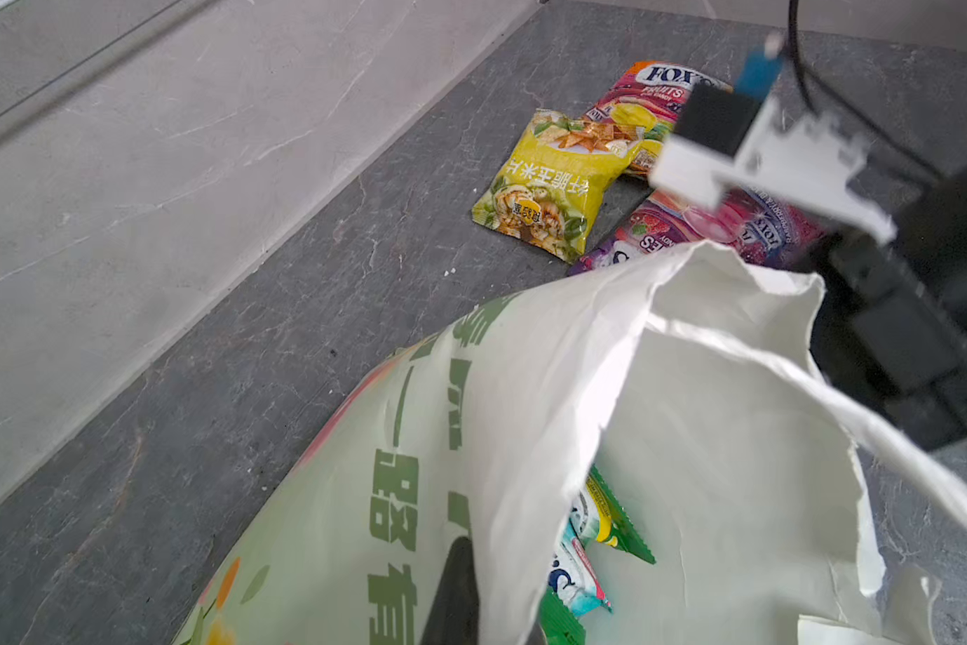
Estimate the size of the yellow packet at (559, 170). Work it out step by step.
Actual span ~ 13.5 cm
Edges: (522, 239), (587, 119)
Apparent span = sqrt((587 - 522)**2 + (239 - 119)**2) = 136 px
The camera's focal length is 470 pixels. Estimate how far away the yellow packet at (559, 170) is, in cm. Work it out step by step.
Distance from the camera = focal length * actual span / apparent span = 470 * 13.5 / 136 = 46.7 cm
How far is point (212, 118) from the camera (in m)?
0.482
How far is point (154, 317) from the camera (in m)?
0.509
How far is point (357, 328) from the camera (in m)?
0.456
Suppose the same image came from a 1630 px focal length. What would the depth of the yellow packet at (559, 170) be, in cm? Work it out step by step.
Distance from the camera = focal length * actual span / apparent span = 1630 * 13.5 / 136 = 161.8 cm
